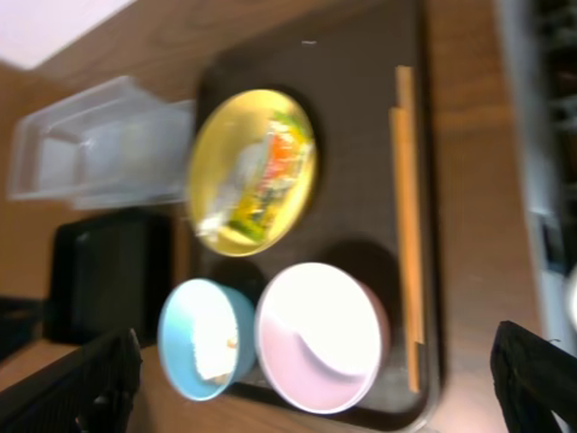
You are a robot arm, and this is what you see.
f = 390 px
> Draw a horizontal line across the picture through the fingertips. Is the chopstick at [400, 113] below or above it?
above
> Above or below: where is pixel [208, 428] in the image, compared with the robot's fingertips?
below
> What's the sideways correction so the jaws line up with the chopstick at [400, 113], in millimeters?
right by 80
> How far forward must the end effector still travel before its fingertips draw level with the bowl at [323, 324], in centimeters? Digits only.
21.3
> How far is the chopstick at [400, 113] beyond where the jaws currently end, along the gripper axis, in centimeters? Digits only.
28.0
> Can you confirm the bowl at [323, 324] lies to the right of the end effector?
yep
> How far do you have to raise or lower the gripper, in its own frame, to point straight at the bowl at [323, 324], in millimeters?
down by 169
